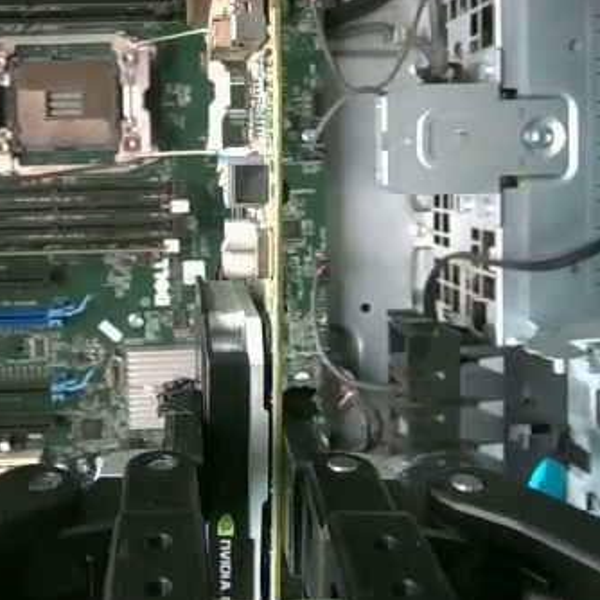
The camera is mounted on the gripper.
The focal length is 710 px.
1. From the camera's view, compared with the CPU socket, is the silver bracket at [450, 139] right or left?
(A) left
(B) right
(B) right
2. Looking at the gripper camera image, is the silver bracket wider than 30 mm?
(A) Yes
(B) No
(A) Yes
